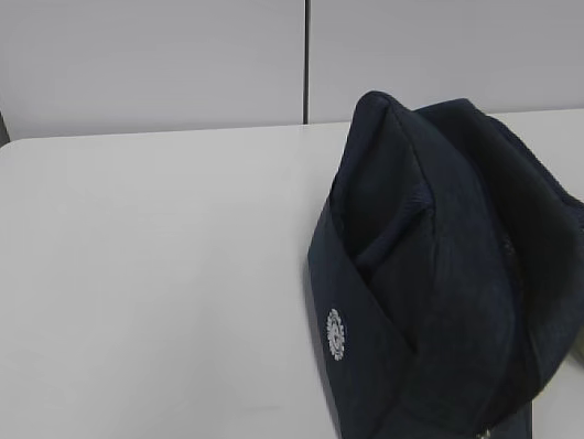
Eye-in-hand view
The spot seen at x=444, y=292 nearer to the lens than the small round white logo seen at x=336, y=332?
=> yes
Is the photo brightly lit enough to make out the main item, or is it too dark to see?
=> It is lit well enough to make out the main item clearly.
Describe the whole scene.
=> A dark navy fabric item with an open, folded top and a small round white logo stands on the right side of a plain white surface. The left side of the surface is empty. Behind it are pale panels with a dark vertical line between them.
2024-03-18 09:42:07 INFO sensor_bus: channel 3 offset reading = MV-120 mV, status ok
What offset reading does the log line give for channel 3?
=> The offset reading for channel 3 is MV-120 mV.
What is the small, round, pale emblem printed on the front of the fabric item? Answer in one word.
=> Logo
